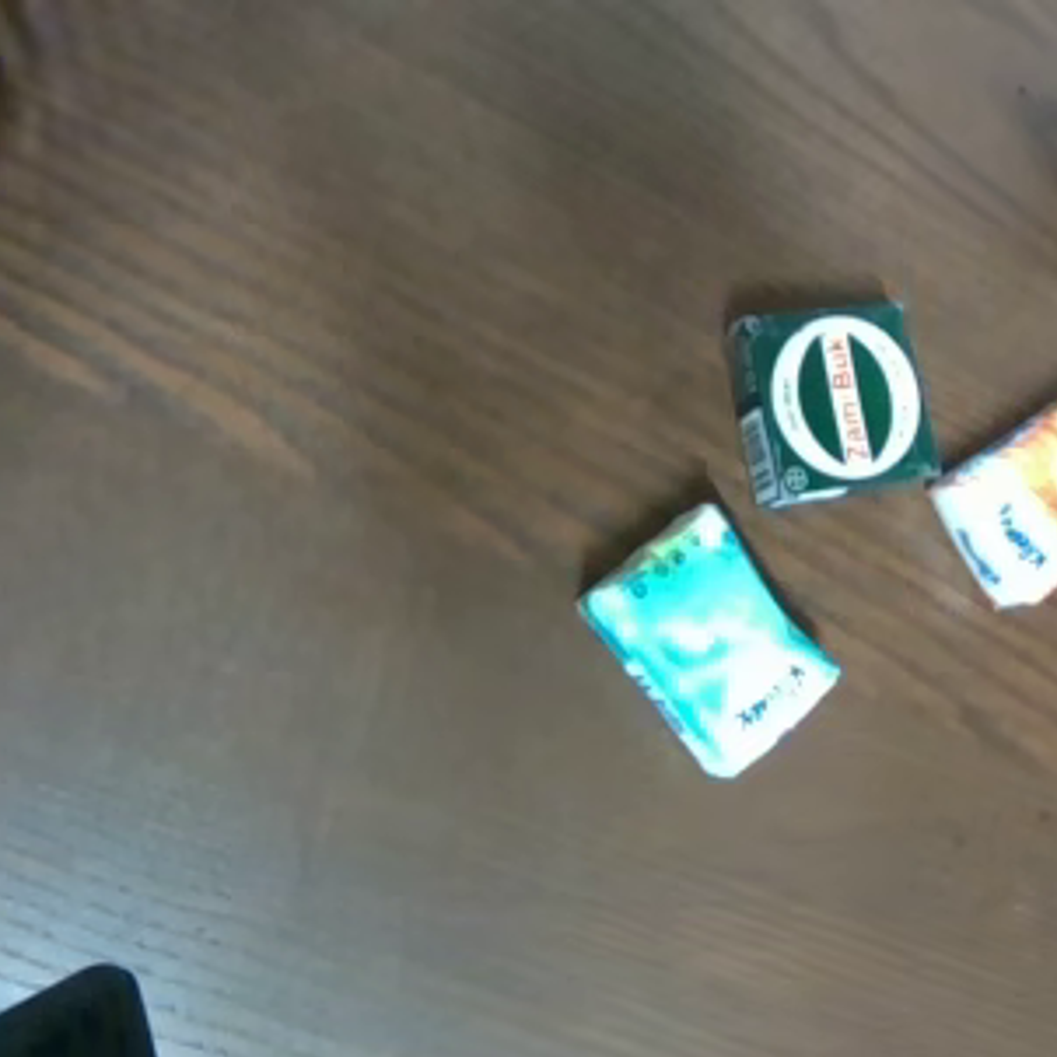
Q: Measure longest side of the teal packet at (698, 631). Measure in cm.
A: 7.6 centimeters
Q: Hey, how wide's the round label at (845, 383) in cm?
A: 5.4 centimeters
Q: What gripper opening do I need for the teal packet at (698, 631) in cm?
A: 5.0 centimeters
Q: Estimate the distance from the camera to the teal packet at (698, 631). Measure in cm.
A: 36.0 centimeters
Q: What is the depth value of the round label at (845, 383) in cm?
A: 39.2 centimeters
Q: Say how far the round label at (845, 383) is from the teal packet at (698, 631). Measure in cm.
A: 10.5 centimeters
